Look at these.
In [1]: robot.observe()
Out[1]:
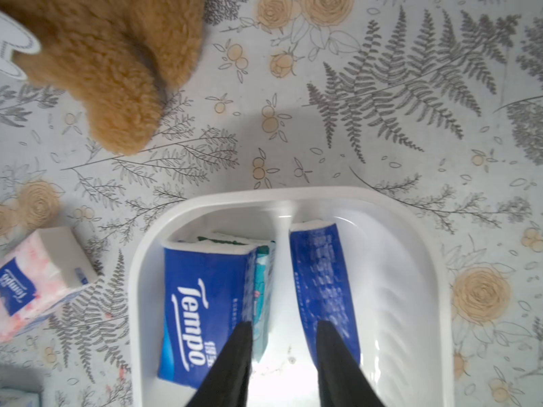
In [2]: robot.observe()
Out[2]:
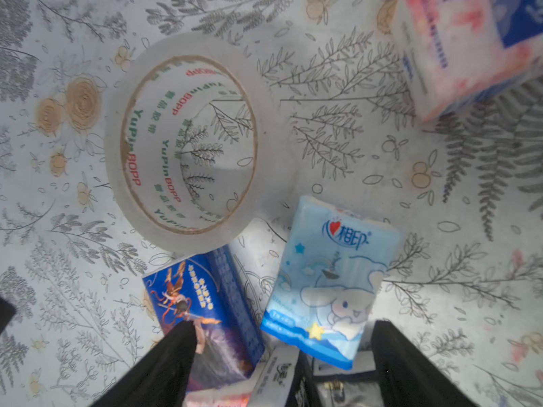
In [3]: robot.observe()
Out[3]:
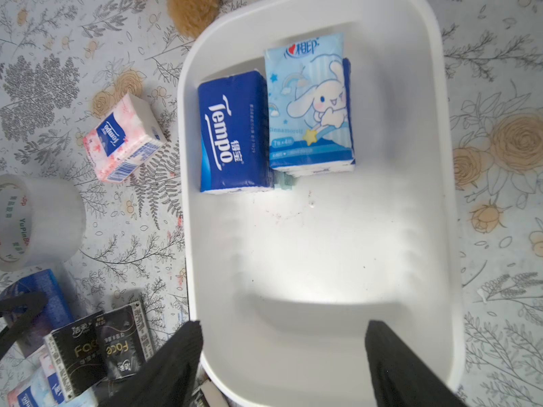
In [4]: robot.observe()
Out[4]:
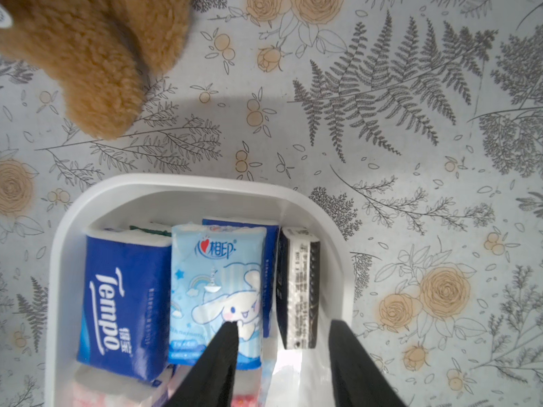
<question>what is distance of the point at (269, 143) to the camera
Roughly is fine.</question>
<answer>The camera is 181 mm from the point at (269, 143).</answer>
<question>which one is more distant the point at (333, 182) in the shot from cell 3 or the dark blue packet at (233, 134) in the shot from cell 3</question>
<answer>The point at (333, 182) in the shot from cell 3 is the farther one.</answer>
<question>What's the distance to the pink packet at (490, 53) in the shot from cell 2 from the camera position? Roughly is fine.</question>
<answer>About 84 mm from the camera.</answer>
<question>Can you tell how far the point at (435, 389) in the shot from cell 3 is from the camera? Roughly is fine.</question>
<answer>I'd estimate 58 mm.</answer>
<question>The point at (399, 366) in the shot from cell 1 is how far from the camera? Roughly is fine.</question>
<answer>Its depth is about 165 mm.</answer>
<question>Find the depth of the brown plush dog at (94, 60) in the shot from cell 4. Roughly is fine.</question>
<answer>Looks like 139 mm.</answer>
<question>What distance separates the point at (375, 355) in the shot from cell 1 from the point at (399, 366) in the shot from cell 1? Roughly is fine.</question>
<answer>About 17 mm, straight-line.</answer>
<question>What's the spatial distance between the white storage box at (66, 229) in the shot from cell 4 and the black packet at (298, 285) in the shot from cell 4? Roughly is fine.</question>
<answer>Around 129 mm.</answer>
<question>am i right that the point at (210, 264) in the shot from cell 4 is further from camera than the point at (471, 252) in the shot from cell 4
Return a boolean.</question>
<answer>false</answer>
